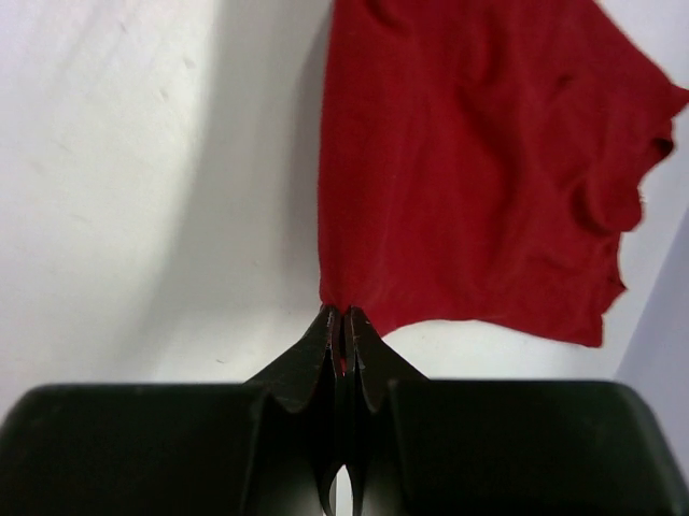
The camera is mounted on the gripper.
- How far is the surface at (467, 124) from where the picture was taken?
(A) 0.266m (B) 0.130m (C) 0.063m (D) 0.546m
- (A)
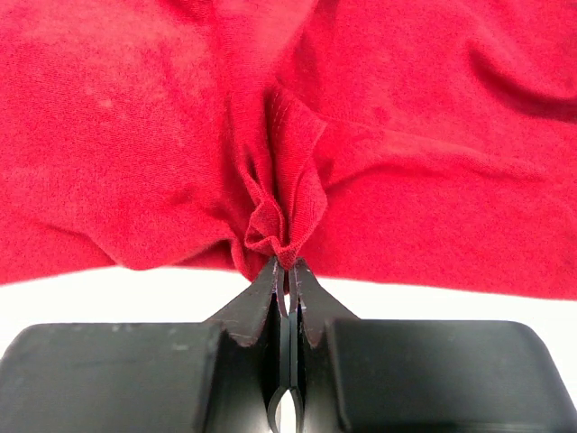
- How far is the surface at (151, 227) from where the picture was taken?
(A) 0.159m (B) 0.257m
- (A)
